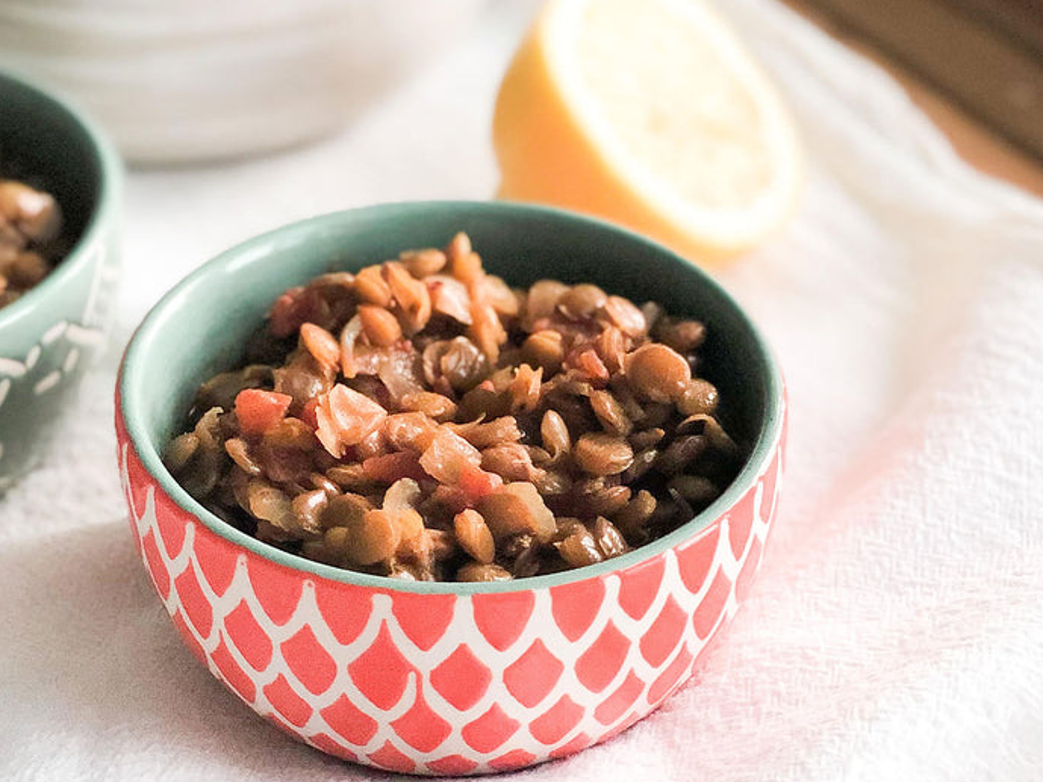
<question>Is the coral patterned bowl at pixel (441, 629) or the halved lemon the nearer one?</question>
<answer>The coral patterned bowl, I think.</answer>
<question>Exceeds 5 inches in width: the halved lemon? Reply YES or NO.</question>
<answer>NO.</answer>
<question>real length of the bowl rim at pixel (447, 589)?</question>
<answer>I'd guess 4.7 inches.</answer>
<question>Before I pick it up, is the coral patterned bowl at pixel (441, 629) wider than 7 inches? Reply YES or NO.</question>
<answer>NO.</answer>
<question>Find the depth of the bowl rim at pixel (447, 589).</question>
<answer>Looks like 18.8 inches.</answer>
